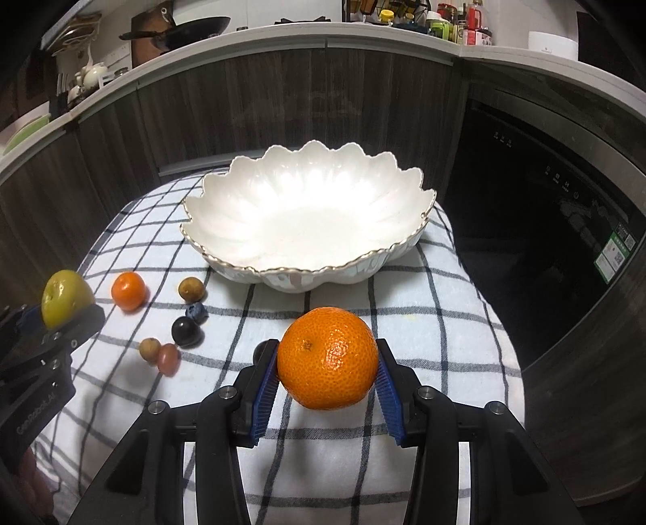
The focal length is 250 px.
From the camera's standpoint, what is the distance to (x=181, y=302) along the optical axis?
0.753 feet

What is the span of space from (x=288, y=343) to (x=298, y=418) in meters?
0.091

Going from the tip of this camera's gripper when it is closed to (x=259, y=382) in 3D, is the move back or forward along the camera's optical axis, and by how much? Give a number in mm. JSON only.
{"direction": "back", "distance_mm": 49}

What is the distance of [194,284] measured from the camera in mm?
220

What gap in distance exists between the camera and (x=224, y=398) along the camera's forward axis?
70 millimetres

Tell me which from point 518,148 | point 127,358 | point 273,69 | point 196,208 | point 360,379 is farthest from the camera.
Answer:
point 273,69

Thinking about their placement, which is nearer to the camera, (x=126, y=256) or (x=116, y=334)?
(x=116, y=334)

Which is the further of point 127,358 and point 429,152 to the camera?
point 429,152

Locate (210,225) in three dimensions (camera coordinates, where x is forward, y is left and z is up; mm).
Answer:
(265, 135, 62)

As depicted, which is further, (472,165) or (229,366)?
(472,165)

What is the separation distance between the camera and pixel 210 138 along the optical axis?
60.8cm

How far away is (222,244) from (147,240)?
0.157 metres

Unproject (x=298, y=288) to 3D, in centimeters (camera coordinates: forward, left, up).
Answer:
(19.3, 2.2, -0.8)

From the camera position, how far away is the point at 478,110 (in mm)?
446

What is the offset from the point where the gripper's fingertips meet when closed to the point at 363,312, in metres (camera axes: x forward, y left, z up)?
(0.089, -0.031, 0.006)

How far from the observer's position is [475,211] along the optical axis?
576 millimetres

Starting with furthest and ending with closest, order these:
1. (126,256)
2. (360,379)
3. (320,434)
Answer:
(126,256)
(320,434)
(360,379)

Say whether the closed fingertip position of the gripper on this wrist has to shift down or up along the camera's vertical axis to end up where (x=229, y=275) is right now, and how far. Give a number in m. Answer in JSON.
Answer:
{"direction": "up", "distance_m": 0.039}

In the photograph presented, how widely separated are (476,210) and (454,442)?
26.68 inches

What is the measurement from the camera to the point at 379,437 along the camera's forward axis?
14.3 cm

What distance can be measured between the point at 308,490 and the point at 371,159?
15.07 inches

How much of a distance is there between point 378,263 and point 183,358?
185 millimetres

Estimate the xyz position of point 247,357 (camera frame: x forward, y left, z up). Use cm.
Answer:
(19.1, 6.5, -6.5)

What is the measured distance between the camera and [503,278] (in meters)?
0.481

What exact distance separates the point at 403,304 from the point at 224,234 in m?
0.214

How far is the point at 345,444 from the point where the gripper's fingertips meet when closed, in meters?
0.077

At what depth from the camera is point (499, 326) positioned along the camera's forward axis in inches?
8.06
